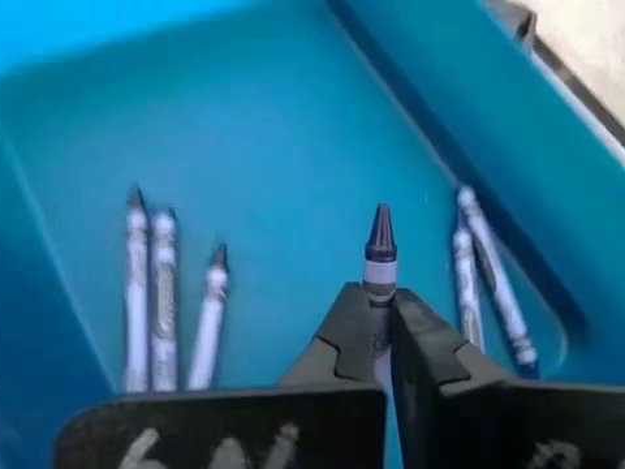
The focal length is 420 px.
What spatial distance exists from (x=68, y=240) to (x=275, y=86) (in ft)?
0.382

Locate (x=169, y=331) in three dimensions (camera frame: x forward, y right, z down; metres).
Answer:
(0.154, -0.051, 0.035)

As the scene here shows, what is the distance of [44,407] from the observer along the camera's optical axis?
113 millimetres

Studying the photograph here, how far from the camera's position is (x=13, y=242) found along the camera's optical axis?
0.147 m

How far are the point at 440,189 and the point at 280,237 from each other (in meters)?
0.080

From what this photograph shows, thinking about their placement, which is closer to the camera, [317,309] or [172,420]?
[172,420]

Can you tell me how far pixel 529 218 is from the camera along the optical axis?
0.178m

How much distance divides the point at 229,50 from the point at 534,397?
0.719ft

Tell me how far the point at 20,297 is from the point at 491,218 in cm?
18.6

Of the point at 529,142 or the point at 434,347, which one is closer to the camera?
the point at 434,347

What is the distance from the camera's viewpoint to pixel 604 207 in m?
0.147

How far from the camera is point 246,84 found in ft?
0.693

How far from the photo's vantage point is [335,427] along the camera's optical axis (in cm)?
3.6

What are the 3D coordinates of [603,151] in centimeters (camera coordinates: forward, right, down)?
(13.9, 10.0, -2.8)

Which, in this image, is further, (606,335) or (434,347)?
(606,335)

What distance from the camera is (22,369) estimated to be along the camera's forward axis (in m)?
0.113

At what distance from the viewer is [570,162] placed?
151 mm

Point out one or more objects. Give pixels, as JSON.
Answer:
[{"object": "dark blue crayon", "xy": [382, 248]}]
